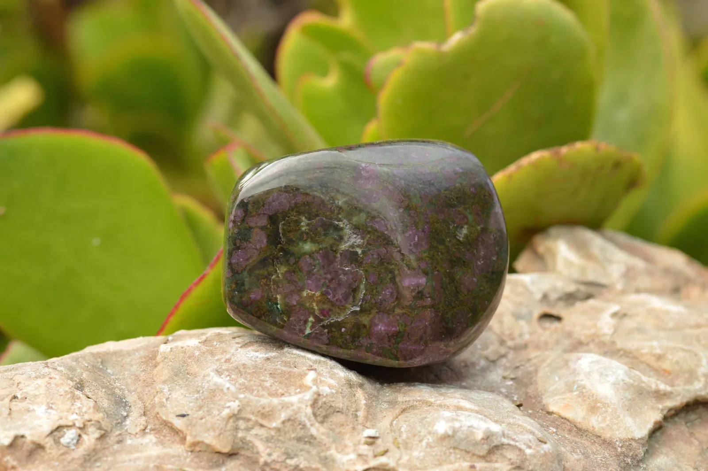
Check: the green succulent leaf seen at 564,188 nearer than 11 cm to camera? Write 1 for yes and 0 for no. 0
